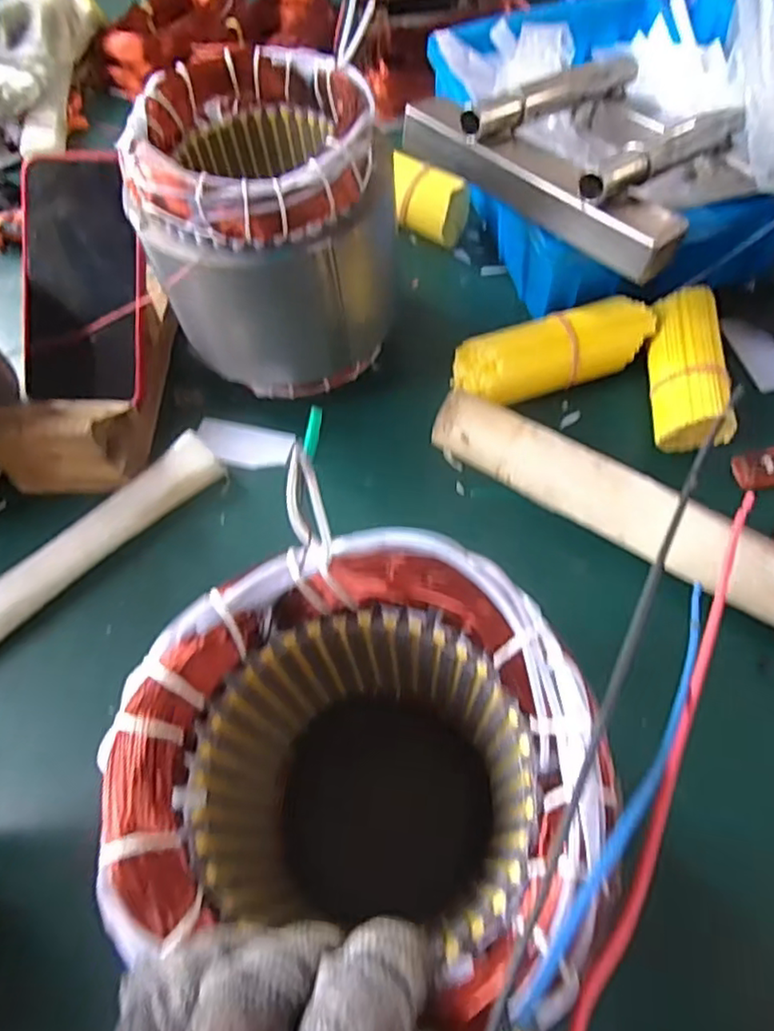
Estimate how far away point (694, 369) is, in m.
0.405
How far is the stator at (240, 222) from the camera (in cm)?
41.5
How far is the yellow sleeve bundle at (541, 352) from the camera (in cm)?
44.0
